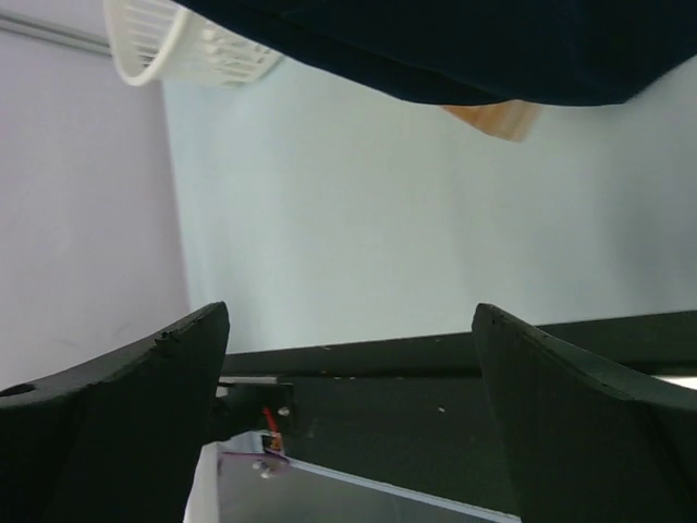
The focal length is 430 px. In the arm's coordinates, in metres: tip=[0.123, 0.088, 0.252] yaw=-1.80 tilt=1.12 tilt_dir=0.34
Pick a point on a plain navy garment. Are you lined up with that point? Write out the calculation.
Plain navy garment: pixel (433, 51)
Where the gripper would land, going straight down: (602, 277)
Gap right in the image: about -0.004 m
Gap up in the image: about 0.108 m
Image right, in the arm's axes = (cos(yaw), sin(yaw)) = (cos(-1.80), sin(-1.80)) = (-0.227, -0.974)
Image up, in the arm's axes = (-sin(yaw), cos(yaw)) = (0.974, -0.227)
Move = gap right * image right + gap up * image up = -0.004 * (-0.227, -0.974) + 0.108 * (0.974, -0.227) = (0.106, -0.021) m
Target = tip + move = (0.123, 0.088) + (0.106, -0.021) = (0.229, 0.067) m
Length of the move = sqrt(0.106^2 + (-0.021)^2) = 0.108 m
Lined up (within 0.02 m)? 0.108 >= 0.02, so no
